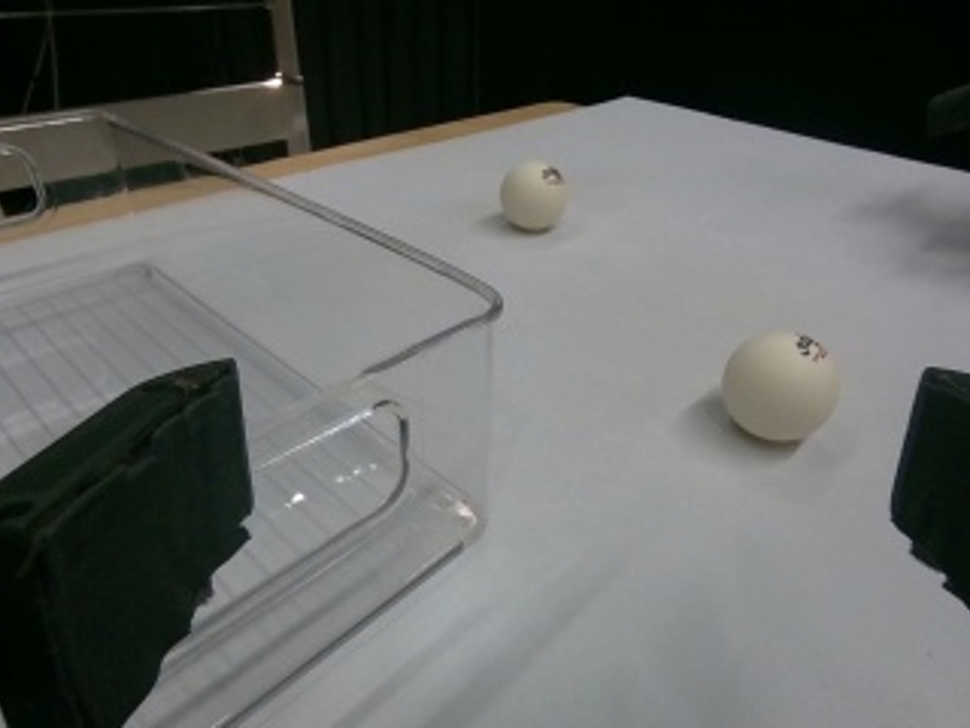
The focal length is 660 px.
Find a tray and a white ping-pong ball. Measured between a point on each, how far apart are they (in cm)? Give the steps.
Tray: pixel (150, 265), depth ≈ 33.1 cm
White ping-pong ball: pixel (783, 371), depth ≈ 22.4 cm
Offset across the image ≈ 28.0 cm
Depth offset = 33.1 − 22.4 = 10.7 cm
Straight-line distance = √(offset across the image² + depth offset²) = √(28.0² + 10.7²) = 30.0 cm
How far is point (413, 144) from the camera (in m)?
0.575
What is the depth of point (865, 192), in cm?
48.9
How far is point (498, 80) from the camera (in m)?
1.676
